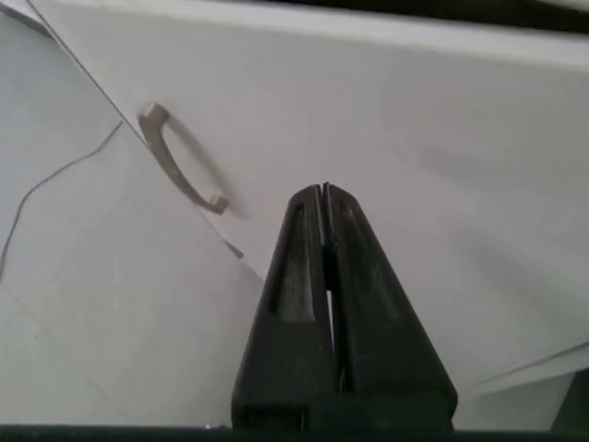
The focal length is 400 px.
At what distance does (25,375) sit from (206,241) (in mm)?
571

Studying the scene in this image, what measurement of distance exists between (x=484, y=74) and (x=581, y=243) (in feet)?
0.324

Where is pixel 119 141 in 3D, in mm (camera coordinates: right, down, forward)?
(-568, -256, 1290)

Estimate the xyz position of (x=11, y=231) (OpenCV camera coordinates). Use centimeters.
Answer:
(-87.3, 3.2, 122.3)

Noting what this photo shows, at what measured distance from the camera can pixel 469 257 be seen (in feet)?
0.802

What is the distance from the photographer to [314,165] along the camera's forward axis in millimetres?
261

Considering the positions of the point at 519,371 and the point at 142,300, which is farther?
the point at 142,300

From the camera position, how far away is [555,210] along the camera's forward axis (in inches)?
6.78

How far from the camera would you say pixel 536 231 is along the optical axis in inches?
7.41

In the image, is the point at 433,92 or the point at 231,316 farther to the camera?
the point at 231,316

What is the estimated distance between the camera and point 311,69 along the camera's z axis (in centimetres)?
18.5

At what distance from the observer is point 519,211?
183 mm

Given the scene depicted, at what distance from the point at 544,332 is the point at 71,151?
55.75 inches

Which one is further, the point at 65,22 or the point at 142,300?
the point at 142,300

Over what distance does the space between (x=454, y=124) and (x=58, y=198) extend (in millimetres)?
1347

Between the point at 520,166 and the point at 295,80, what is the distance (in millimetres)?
110

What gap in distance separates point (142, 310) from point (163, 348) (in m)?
0.120

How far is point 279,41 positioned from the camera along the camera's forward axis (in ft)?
0.601

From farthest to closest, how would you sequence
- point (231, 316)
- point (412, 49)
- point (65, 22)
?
point (231, 316) → point (65, 22) → point (412, 49)

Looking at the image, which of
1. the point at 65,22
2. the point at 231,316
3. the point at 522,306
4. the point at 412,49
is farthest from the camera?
the point at 231,316

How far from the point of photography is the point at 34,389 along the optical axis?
3.273 ft

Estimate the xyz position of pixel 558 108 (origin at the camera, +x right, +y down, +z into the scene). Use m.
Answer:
(0.087, -0.037, 0.132)

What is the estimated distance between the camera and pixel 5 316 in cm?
110.4
